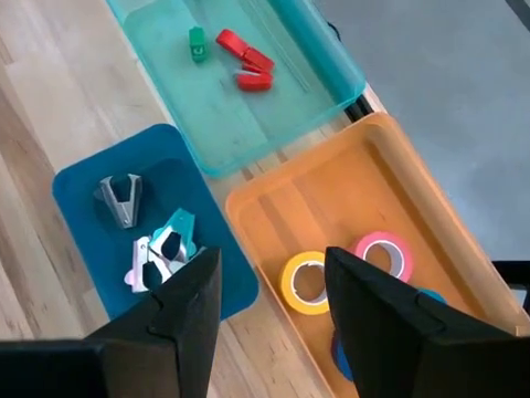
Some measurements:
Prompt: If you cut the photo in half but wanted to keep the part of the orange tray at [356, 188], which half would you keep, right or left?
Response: Right

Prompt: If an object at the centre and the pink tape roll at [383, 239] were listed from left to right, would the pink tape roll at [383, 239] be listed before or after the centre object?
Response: After

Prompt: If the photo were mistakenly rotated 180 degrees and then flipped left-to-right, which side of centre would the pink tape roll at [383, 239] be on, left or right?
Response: Right

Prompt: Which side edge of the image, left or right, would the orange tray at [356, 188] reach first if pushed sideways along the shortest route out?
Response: Right

